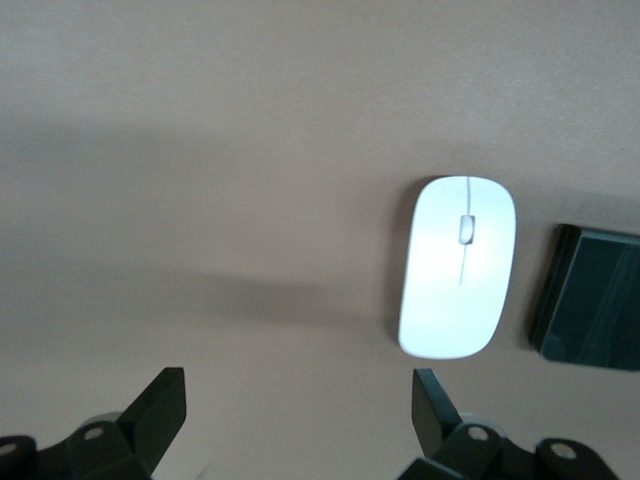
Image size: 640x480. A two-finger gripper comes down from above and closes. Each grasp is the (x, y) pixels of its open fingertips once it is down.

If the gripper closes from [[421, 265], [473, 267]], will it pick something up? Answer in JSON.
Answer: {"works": false, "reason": "too_narrow"}

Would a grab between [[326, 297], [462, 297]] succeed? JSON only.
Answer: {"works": false, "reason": "finger_hits_object"}

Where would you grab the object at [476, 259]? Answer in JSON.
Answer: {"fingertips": [[380, 264], [514, 268]]}

